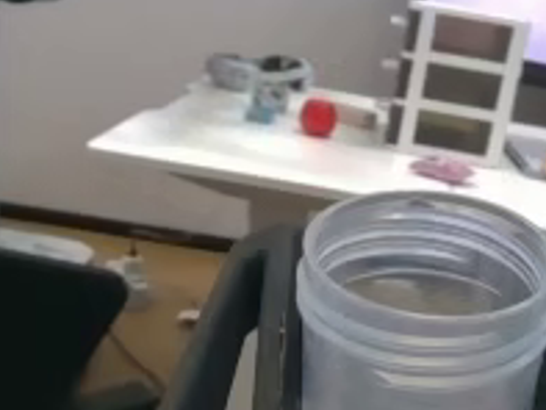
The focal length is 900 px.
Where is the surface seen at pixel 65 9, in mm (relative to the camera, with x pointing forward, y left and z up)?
(3099, 675, 633)

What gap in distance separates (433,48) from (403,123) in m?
0.152

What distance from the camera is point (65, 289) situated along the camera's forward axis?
976 millimetres

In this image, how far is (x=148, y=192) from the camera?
10.668 feet

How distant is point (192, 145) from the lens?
1575 millimetres

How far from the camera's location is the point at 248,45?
3.052 meters

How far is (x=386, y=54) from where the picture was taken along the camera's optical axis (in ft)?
9.778

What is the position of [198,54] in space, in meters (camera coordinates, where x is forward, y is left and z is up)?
(3.086, 0.240, 0.493)

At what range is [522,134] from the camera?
7.138ft

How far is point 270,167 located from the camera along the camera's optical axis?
149.4 centimetres

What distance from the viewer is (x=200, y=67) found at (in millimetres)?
3096

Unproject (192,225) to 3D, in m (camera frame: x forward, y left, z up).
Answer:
(3.274, 0.281, -0.081)

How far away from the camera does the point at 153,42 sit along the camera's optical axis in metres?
3.092
